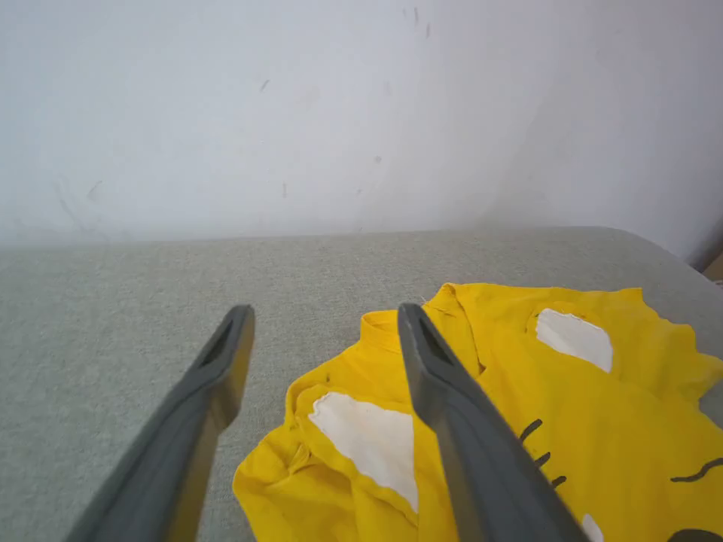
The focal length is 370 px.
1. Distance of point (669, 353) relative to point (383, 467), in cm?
26.9 cm
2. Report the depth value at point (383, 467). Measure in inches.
7.2 in
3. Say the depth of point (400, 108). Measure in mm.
450 mm
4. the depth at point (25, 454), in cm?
17.7 cm
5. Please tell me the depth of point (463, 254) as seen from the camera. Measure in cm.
43.7 cm
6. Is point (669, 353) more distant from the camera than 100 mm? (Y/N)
Y
